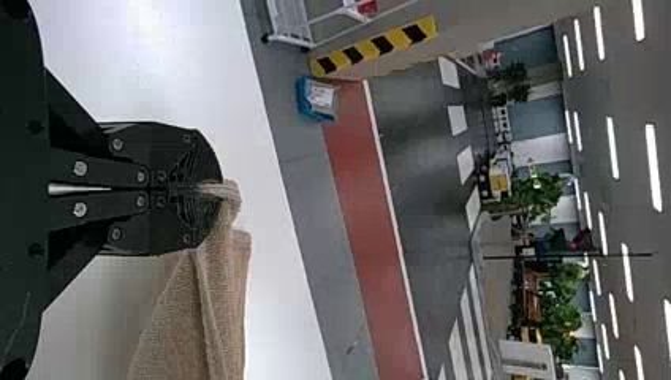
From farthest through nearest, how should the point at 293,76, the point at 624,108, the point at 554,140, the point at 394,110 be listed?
the point at 554,140 > the point at 624,108 > the point at 394,110 > the point at 293,76

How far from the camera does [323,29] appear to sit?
2.034 m

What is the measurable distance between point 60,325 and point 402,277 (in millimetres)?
3096

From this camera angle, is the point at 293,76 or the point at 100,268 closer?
the point at 100,268

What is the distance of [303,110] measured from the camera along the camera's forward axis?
2015 millimetres

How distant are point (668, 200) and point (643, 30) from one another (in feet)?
7.590

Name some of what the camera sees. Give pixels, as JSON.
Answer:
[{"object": "towel", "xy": [212, 307]}]

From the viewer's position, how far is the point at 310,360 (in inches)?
20.65

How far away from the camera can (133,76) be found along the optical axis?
0.345 metres

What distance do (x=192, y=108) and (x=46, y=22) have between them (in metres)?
0.143

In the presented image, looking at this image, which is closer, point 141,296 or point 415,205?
point 141,296

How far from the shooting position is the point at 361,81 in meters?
2.964

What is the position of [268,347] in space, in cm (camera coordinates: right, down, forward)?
(-8.9, 21.1, 45.3)

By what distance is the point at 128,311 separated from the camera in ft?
1.048

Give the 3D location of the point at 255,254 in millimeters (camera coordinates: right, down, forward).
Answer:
(-106, 87, 456)

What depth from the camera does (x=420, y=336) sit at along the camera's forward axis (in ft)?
11.042

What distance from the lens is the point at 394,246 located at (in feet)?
10.160

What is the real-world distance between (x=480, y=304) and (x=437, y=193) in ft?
9.212
